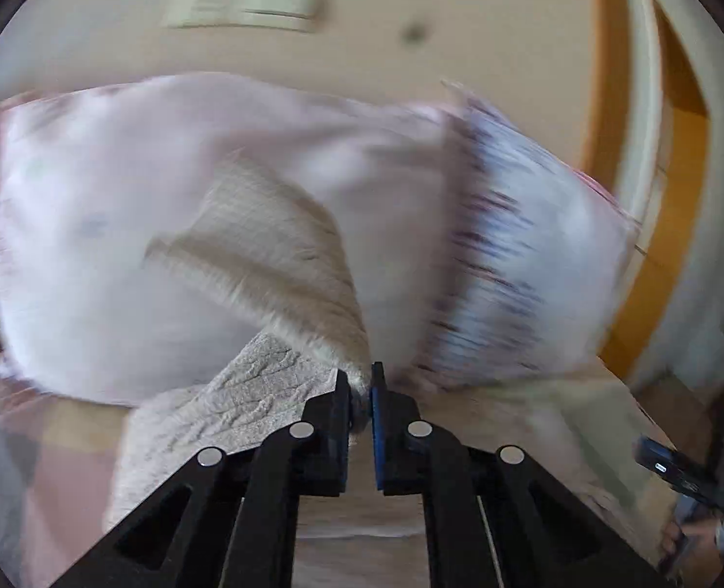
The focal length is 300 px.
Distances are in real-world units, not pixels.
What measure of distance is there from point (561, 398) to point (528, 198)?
1.042 ft

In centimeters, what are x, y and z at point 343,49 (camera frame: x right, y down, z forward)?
(-1.7, -23.4, 21.5)

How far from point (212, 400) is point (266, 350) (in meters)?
0.051

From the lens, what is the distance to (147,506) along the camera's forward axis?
4.3 centimetres

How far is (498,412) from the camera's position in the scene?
31.7 centimetres

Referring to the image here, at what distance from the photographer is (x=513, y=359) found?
32.8 cm

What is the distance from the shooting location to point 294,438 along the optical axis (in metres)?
0.071

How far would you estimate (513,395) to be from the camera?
0.353 meters

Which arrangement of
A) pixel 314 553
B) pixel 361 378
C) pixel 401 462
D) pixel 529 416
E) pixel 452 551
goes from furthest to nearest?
pixel 529 416
pixel 314 553
pixel 361 378
pixel 401 462
pixel 452 551

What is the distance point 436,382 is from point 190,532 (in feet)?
1.035

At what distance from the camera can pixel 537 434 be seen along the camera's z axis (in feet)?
0.976

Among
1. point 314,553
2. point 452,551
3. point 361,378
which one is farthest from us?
point 314,553

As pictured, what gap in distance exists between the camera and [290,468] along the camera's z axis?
6.1 centimetres

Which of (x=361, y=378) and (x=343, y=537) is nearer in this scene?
(x=361, y=378)

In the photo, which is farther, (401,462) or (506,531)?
(401,462)

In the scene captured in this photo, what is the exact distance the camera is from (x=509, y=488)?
5.3cm

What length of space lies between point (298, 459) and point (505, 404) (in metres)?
0.345

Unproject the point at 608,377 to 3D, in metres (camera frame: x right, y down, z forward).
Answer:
(0.534, 0.172, 0.461)

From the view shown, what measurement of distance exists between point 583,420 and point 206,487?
50.6 centimetres

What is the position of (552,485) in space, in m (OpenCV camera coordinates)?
(0.047, 0.046, 0.051)

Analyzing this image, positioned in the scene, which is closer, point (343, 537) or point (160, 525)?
point (160, 525)

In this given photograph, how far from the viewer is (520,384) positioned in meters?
0.369

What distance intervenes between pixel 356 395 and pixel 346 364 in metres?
0.012
